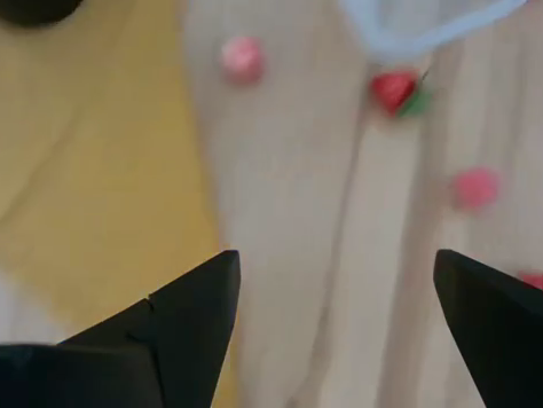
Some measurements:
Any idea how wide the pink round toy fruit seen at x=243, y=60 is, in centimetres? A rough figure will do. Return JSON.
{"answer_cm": 3}
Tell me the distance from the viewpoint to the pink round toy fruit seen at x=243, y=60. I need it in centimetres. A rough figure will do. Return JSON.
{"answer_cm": 27}
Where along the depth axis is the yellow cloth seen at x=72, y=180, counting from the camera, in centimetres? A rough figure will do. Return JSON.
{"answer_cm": 24}
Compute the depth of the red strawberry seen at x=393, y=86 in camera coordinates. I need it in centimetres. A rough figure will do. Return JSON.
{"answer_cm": 27}
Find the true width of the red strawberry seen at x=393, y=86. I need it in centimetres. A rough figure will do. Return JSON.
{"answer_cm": 3}
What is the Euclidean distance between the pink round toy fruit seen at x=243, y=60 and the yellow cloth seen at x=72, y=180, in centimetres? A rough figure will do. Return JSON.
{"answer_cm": 14}
